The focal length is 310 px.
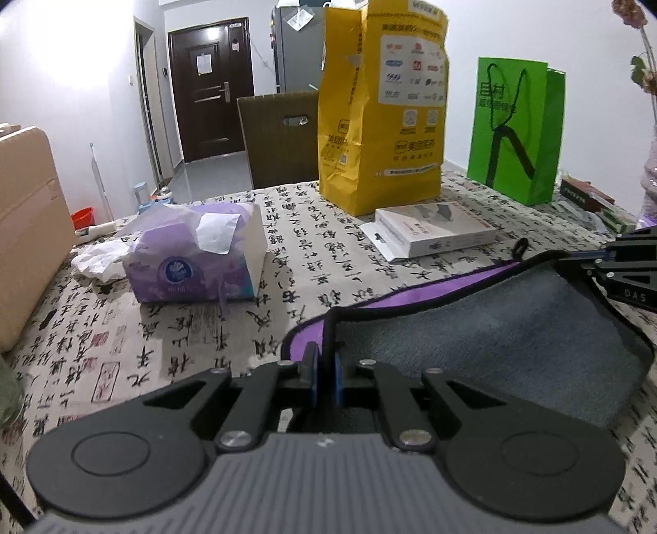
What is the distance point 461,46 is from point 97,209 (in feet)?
9.392

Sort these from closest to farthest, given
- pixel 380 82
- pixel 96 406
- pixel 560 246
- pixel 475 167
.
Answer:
pixel 96 406 < pixel 380 82 < pixel 560 246 < pixel 475 167

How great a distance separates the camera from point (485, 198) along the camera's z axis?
0.487 meters

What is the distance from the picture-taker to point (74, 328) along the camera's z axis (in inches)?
9.79

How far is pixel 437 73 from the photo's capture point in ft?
1.062

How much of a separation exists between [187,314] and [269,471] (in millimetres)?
255

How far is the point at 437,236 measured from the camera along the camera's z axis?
0.326 meters

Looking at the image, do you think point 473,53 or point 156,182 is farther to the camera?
point 156,182

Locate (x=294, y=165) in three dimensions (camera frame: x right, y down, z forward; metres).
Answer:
(-0.118, -0.393, 1.059)

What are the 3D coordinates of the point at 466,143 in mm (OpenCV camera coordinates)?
(613, -573, 1164)

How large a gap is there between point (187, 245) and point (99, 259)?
0.659ft

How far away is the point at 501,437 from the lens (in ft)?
0.172

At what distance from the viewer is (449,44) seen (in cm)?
100.5

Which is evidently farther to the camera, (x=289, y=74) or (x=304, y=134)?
(x=289, y=74)

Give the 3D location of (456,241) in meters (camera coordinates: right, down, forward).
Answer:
(0.151, -0.038, 0.334)

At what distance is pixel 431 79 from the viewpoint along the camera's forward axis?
32.3 cm

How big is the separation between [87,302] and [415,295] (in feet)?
1.213

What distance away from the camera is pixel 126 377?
0.206 m

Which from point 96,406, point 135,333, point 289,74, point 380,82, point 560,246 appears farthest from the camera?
point 289,74

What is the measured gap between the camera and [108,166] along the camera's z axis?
6.500 feet

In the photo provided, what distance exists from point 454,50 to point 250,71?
3603mm

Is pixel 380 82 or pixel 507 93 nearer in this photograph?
pixel 380 82

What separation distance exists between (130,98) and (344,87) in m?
2.943
